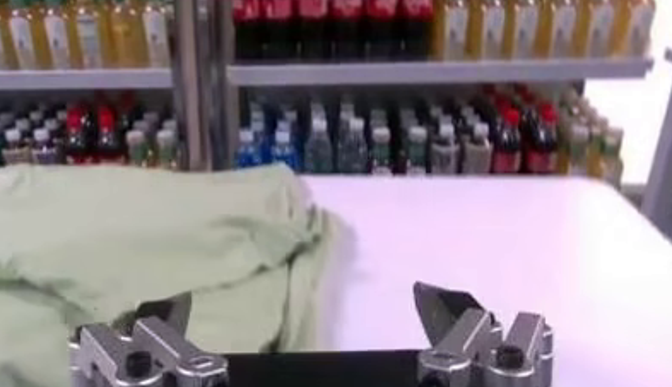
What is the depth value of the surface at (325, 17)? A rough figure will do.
~1167 mm
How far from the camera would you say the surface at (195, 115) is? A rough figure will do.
~1127 mm
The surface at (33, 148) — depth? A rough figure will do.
~1242 mm
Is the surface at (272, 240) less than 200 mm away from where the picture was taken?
No
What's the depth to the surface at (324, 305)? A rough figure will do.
~355 mm
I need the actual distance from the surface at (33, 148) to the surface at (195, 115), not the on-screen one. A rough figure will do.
~427 mm
